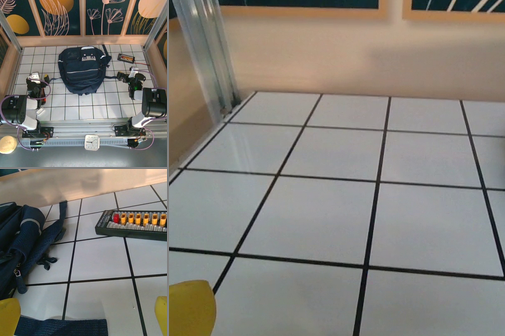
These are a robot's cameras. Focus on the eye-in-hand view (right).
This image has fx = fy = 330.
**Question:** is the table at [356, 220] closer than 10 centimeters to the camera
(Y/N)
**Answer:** N

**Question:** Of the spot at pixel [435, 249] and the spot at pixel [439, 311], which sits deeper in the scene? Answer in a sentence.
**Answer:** Between the spot at pixel [439, 311] and the spot at pixel [435, 249], the one that lies farther from the camera is the spot at pixel [435, 249].

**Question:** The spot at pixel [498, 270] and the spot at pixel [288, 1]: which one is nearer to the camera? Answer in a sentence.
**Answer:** Between the spot at pixel [498, 270] and the spot at pixel [288, 1], the one more in the foreground is the spot at pixel [498, 270].

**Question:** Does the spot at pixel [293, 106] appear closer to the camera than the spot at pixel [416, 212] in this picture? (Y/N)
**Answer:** N

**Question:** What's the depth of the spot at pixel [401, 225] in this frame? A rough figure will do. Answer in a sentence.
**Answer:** The distance from the camera to the spot at pixel [401, 225] is 26 centimeters.

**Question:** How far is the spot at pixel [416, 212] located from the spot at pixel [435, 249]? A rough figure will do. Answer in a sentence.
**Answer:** The 3D distance between the spot at pixel [416, 212] and the spot at pixel [435, 249] comes to 4 centimeters.

